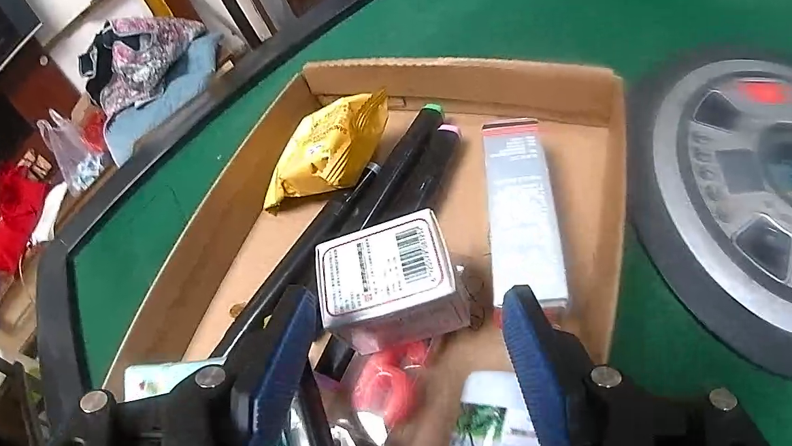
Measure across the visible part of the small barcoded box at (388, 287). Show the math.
Real size ~ 4.3 cm
Endpoints: (369, 227), (406, 342)
Apparent size = sqrt((406 - 369)**2 + (342 - 227)**2) = 121 px
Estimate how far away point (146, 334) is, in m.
0.179
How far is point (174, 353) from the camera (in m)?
0.192
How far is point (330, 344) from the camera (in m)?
0.160
